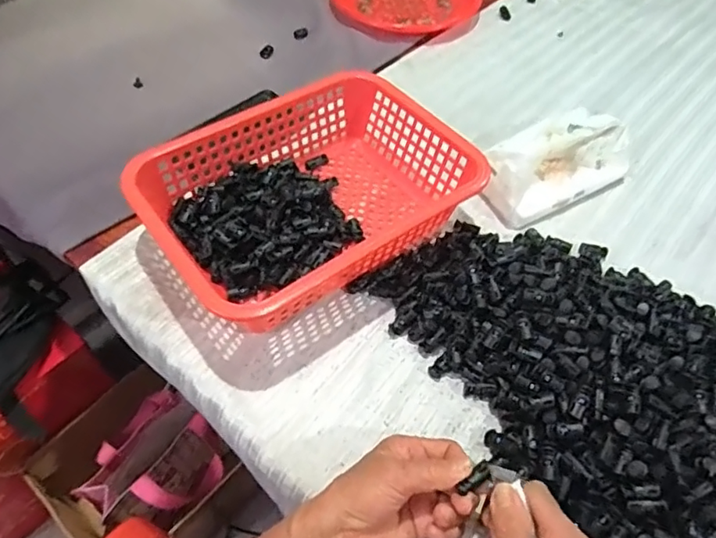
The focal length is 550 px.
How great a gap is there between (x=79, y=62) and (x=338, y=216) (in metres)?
0.397

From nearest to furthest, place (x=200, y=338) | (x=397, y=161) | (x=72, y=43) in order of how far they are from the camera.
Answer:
1. (x=200, y=338)
2. (x=397, y=161)
3. (x=72, y=43)

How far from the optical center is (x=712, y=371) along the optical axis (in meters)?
0.444

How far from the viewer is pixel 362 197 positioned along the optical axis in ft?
1.935

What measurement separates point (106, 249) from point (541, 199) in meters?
0.442

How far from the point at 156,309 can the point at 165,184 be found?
0.401 ft

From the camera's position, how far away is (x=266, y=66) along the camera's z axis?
0.738m

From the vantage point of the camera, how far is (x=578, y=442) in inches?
16.19

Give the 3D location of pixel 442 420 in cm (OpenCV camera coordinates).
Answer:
(7.0, 12.4, 45.0)

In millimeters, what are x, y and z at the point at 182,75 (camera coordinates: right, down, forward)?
(-226, -249, 705)

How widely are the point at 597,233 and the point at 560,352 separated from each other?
194 mm

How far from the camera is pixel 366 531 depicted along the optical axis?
361 mm

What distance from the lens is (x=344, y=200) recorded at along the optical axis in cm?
58.6

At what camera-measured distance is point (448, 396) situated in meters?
0.463

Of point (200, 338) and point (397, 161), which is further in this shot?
point (397, 161)

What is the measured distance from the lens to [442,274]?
19.90 inches

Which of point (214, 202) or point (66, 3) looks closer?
point (214, 202)

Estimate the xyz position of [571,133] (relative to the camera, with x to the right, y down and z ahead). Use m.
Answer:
(0.221, -0.140, 0.567)

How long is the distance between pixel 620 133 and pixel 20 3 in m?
0.805

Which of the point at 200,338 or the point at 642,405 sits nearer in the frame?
the point at 642,405

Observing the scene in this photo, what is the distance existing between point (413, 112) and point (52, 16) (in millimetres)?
529

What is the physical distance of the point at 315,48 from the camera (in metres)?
0.753

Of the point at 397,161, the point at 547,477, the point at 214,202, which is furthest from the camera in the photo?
the point at 397,161
